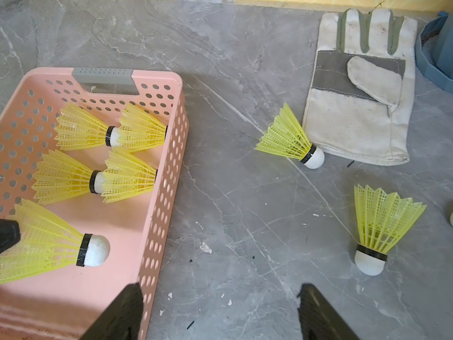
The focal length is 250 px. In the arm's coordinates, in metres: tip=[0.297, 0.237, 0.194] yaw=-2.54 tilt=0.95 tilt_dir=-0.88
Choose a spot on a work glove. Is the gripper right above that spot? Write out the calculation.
Work glove: at (360, 108)
Going straight down, the gripper lands at: (236, 296)
Offset right in the image ≈ 0.176 m
Offset up in the image ≈ 0.215 m
Image right, in the arm's axes = (cos(yaw), sin(yaw)) = (cos(-2.54), sin(-2.54)) = (-0.824, -0.566)
Image up, in the arm's axes = (-sin(yaw), cos(yaw)) = (0.566, -0.824)
Move = offset right · image right + offset up · image up = 0.176 · (-0.824, -0.566) + 0.215 · (0.566, -0.824) = (-0.023, -0.277) m
Target = tip + move = (0.297, 0.237) + (-0.023, -0.277) = (0.274, -0.040) m
Distance to move = √((-0.023)² + (-0.277)²) = 0.278 m
Lined up (within 0.02 m)? 0.278 ≥ 0.02, so no
